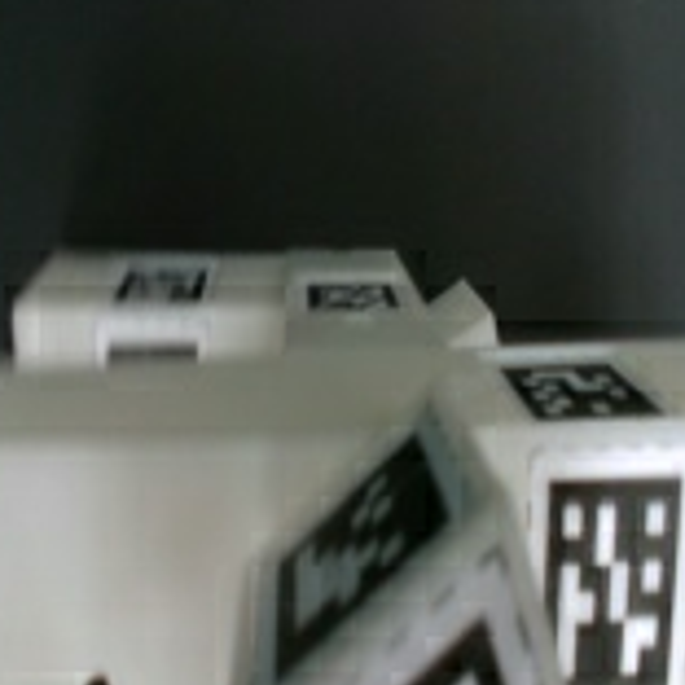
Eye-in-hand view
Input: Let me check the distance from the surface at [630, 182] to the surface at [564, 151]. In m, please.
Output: 0.020 metres
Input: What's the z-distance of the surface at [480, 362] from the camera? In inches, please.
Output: 4.7 inches
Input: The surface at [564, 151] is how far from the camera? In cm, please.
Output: 19.4 centimetres
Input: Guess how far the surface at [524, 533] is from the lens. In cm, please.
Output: 9.9 centimetres
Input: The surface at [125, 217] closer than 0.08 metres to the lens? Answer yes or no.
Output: no
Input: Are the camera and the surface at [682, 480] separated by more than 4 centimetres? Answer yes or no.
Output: yes
